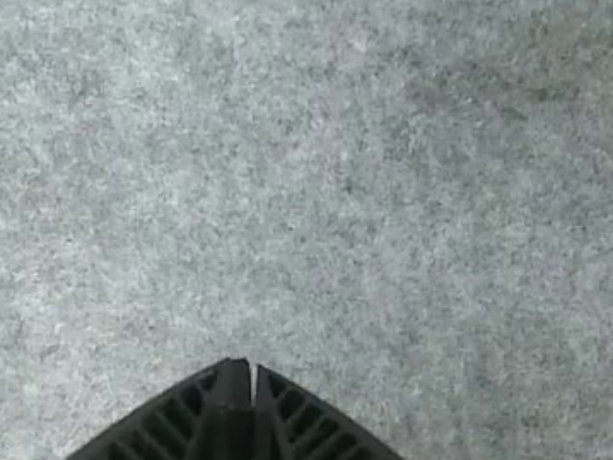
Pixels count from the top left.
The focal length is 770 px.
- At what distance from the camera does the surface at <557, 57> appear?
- Maybe 20.2 cm.
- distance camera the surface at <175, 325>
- Roughly 21.3 cm from the viewpoint.
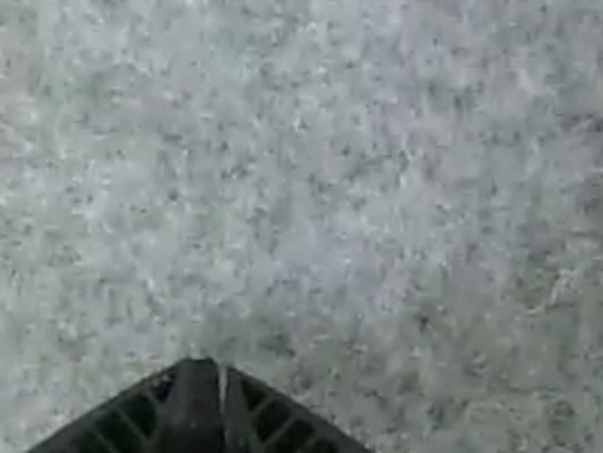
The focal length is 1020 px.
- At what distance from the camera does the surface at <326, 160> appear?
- Maybe 14.2 cm.
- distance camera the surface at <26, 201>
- Roughly 13.6 cm from the viewpoint.
